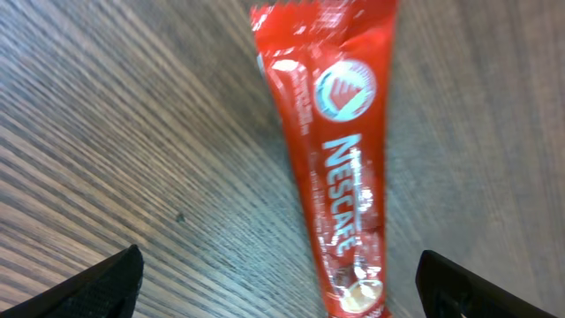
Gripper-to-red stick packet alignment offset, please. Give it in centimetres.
1.1 centimetres right; 6.8 centimetres up
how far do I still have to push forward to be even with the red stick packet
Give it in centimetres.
0.6 centimetres
